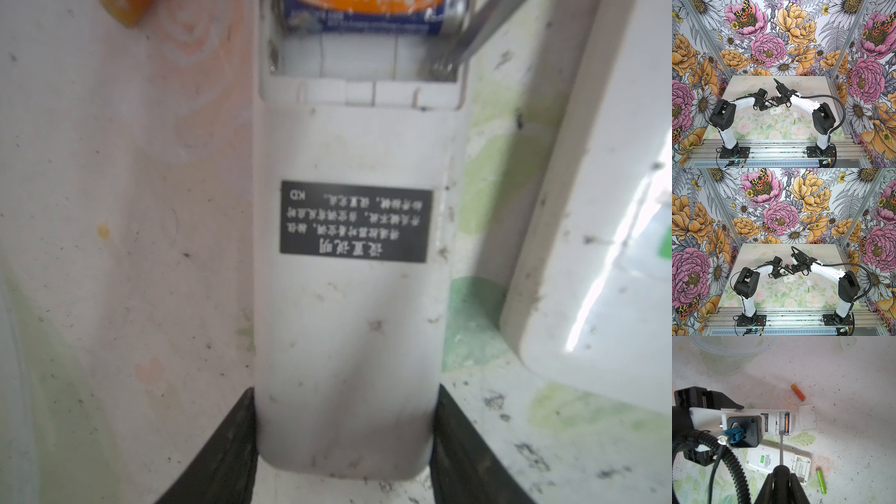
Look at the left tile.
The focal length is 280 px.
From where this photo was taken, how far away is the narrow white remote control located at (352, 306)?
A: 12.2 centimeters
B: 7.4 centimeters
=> B
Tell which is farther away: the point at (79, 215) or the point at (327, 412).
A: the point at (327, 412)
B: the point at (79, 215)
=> B
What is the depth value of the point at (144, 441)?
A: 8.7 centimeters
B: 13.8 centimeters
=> B
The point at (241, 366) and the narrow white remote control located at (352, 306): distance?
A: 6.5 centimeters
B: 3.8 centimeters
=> A
